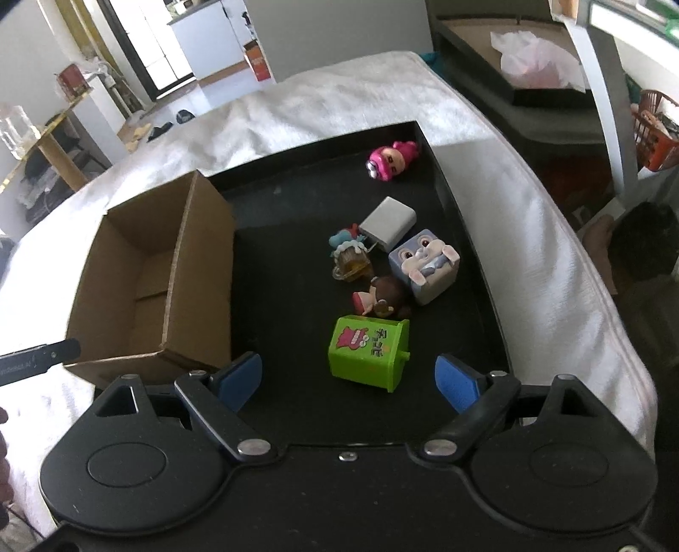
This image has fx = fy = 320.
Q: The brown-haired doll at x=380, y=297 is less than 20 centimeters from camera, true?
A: no
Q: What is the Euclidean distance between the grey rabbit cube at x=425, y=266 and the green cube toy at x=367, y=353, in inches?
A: 3.3 inches
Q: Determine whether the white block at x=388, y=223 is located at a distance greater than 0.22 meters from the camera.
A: yes
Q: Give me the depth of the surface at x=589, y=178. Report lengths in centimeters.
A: 44.3 centimeters
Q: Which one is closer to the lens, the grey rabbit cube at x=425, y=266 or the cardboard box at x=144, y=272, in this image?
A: the grey rabbit cube
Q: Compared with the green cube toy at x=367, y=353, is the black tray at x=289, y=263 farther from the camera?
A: yes
